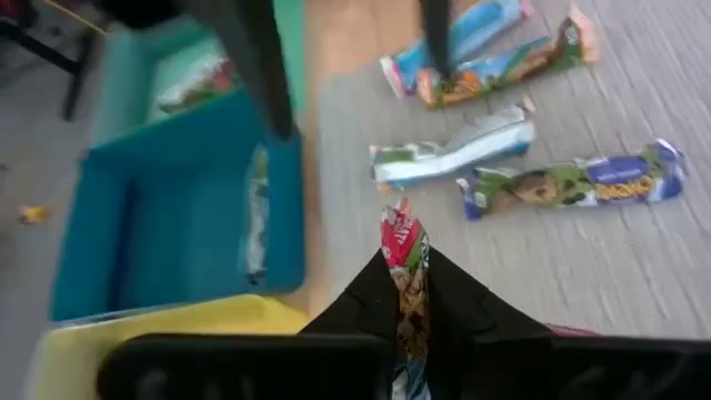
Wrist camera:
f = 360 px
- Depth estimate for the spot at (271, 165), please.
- 29.2 centimetres
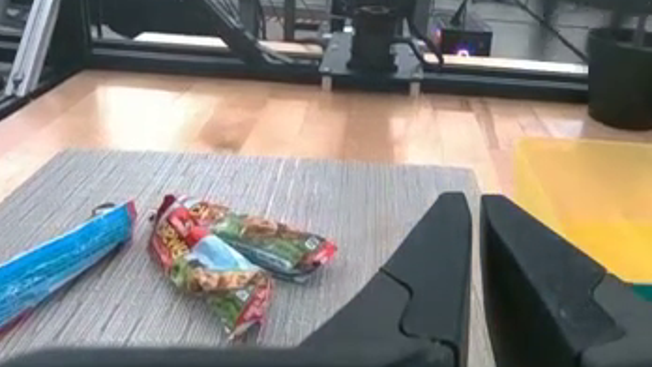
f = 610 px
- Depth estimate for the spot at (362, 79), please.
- 72.7 centimetres
